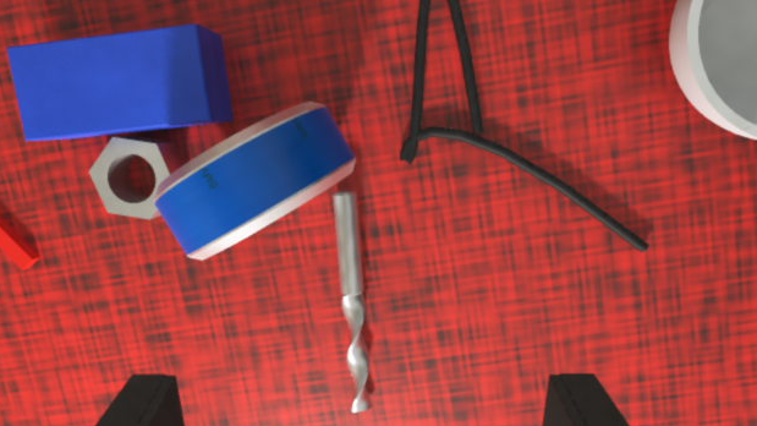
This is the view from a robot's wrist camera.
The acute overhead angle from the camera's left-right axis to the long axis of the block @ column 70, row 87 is 6°.
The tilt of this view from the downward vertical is 10°.
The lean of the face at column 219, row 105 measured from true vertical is 0°.
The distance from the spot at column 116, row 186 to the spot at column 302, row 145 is 12.4 centimeters.
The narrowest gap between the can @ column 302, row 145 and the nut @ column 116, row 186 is 1.0 centimeters.
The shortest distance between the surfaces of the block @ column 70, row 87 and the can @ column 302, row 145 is 1.7 centimeters.
